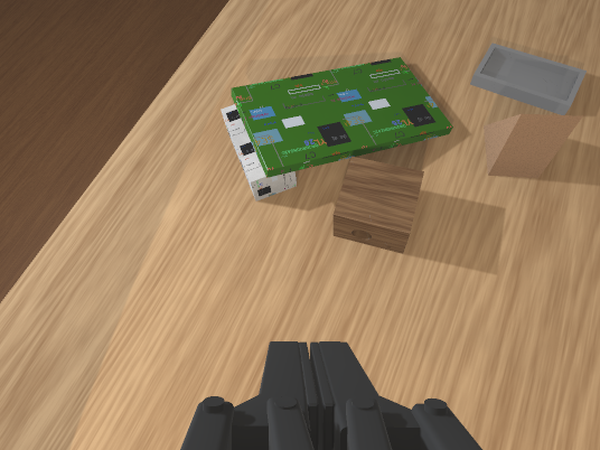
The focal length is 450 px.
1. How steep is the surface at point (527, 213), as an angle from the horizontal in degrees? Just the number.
0
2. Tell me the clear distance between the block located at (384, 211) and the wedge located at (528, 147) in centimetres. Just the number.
8.5
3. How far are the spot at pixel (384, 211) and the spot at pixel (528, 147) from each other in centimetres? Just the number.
16.4
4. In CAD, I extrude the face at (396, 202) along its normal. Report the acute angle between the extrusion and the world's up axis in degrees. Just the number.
0
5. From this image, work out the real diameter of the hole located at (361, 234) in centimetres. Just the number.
2.1
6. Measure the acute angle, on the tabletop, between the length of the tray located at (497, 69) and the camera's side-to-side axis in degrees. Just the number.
32
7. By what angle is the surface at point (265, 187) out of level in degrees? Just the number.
90
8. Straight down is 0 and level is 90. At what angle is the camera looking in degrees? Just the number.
27
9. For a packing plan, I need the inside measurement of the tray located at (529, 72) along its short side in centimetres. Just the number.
5.1
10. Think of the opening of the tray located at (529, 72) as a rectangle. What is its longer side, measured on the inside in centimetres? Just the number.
10.2
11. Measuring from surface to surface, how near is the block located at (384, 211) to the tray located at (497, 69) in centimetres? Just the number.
18.5
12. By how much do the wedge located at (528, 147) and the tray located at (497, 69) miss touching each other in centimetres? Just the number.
3.4
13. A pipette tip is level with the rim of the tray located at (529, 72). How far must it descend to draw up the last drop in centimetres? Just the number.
1.1
